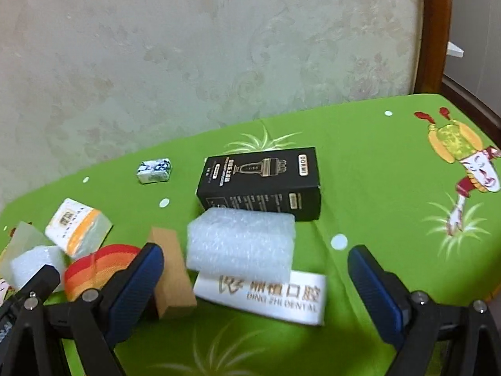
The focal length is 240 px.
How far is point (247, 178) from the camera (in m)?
0.159
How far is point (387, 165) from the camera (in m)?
0.197
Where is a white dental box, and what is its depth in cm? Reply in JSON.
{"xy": [264, 295], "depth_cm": 12.8}
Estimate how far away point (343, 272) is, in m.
0.142
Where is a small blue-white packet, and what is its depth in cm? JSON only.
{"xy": [154, 170], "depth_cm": 22.0}
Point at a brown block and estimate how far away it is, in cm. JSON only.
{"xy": [170, 273], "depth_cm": 13.9}
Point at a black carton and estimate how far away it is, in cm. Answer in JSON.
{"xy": [260, 183], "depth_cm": 15.4}
